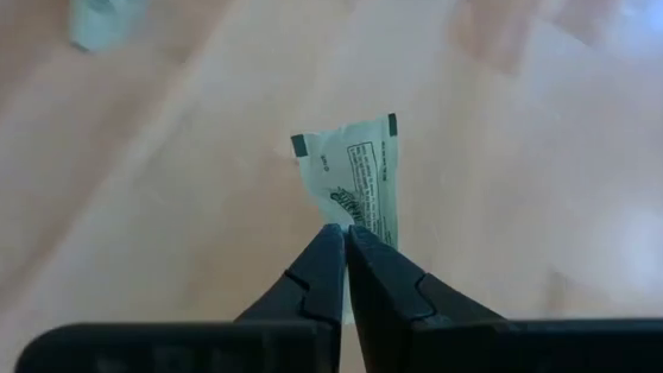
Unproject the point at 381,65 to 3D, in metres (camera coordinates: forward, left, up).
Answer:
(0.176, -0.023, 0.055)

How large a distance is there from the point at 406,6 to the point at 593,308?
161 millimetres

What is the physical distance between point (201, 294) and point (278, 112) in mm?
76

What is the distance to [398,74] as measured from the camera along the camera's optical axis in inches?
6.99

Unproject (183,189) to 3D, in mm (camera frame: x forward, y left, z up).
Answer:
(141, 55, -1)

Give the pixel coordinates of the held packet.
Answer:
[353, 171]

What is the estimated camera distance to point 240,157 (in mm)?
149

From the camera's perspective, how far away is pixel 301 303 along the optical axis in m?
0.07

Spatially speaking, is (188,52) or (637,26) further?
(637,26)

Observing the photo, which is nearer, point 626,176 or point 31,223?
point 31,223

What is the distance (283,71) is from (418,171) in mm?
72

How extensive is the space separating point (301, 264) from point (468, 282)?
10.3 centimetres

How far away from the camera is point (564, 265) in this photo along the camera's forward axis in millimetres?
174

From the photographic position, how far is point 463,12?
0.648ft

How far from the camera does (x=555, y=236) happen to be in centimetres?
17.6

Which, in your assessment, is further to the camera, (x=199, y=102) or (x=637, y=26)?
(x=637, y=26)

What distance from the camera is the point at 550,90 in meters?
0.20

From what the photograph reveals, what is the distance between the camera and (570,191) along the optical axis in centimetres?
18.5
